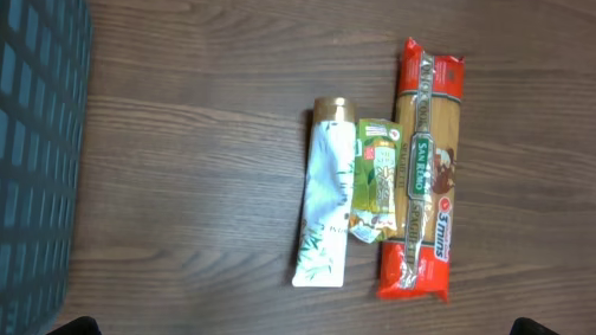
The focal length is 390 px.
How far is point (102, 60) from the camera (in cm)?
42.0
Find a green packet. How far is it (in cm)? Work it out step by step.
Pixel: (373, 226)
Edges: (371, 242), (379, 119)
Span in pixels = √((379 − 371)² + (242 − 119)²) = 123 px
Physical span ≈ 14.0 cm
Distance from the camera = focal length × physical span ÷ span in pixels = 390 × 14.0 ÷ 123 = 44.4 cm
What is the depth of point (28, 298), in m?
0.266
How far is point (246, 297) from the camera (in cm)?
43.4
